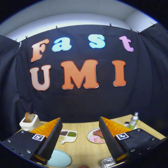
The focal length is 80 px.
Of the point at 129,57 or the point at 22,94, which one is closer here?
the point at 129,57

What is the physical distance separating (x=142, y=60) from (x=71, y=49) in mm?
758

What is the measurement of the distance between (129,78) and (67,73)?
23.77 inches

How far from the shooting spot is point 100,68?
651mm

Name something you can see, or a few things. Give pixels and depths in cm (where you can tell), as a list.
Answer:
- bottle (133, 120): 39.6 cm
- toaster (30, 122): 37.9 cm
- wooden bench (83, 149)
- pale blue plate (58, 158)

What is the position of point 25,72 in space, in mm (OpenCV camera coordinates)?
(-676, -161, 692)

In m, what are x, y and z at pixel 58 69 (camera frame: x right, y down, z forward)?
(-0.231, -0.156, 0.665)

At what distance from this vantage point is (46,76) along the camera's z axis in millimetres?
681

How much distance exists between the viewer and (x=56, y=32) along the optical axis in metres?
0.61

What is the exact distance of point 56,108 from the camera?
2.385ft

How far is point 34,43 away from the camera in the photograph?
63.4cm

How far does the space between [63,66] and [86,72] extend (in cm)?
21.9

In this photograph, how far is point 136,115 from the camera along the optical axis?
0.40 m

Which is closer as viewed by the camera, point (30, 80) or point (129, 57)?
point (129, 57)

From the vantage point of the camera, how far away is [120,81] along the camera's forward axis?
2.180ft

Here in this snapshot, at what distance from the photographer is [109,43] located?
0.61 metres

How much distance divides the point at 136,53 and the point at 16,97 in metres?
1.51
